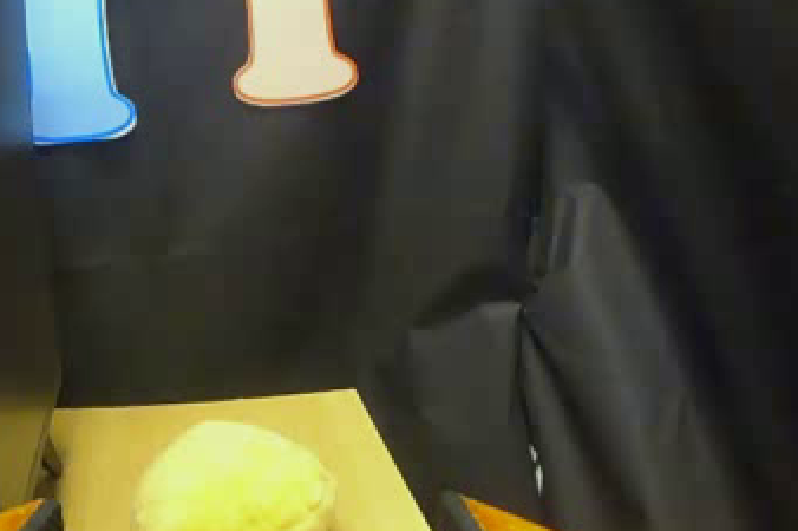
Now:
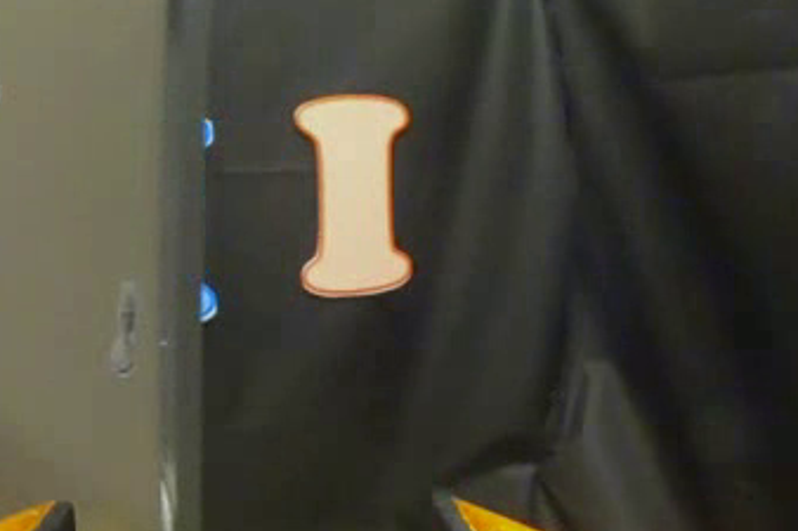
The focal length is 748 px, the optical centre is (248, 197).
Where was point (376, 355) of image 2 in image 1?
[327, 178]
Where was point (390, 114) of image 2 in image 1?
out of view
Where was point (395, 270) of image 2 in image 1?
[338, 76]
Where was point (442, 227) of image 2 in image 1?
[393, 36]
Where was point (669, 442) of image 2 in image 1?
[660, 270]
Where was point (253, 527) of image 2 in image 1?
[204, 371]
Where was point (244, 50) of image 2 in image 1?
out of view
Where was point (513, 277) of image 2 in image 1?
[477, 90]
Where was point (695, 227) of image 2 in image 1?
[660, 10]
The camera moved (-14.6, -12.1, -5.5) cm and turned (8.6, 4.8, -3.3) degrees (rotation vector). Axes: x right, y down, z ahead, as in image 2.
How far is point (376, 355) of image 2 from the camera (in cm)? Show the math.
Same point in image 1: (327, 178)
Lens distortion: too large to triangulate
Estimated depth ~ 91.2 cm
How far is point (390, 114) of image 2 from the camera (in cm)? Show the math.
Same point in image 1: out of view, so can't triangulate
Estimated depth ~ 92.5 cm
